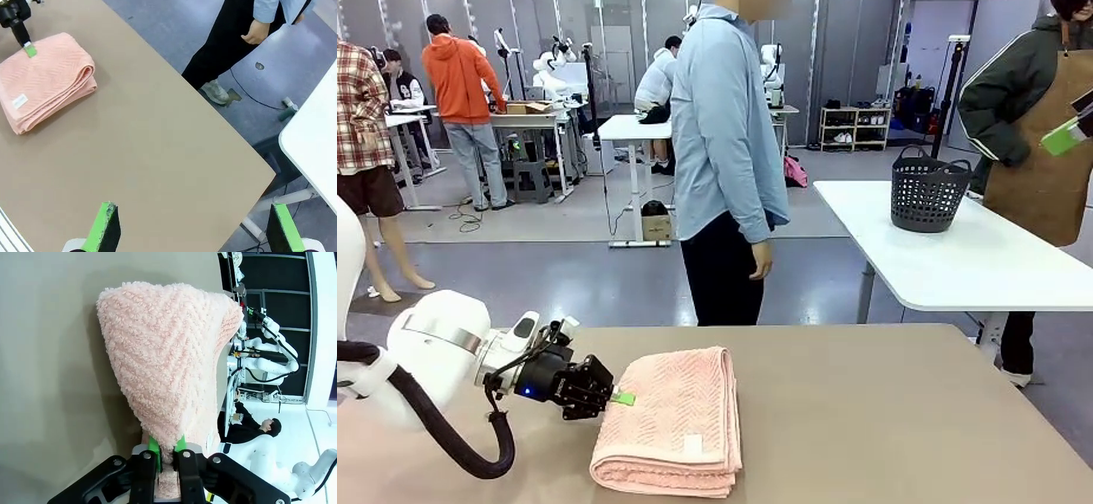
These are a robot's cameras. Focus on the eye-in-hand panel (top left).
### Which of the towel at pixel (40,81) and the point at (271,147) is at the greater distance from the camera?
point at (271,147)

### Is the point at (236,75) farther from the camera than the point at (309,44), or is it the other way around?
point at (309,44)

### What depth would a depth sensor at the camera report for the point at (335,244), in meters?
1.61

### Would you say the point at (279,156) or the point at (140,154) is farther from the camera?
point at (279,156)

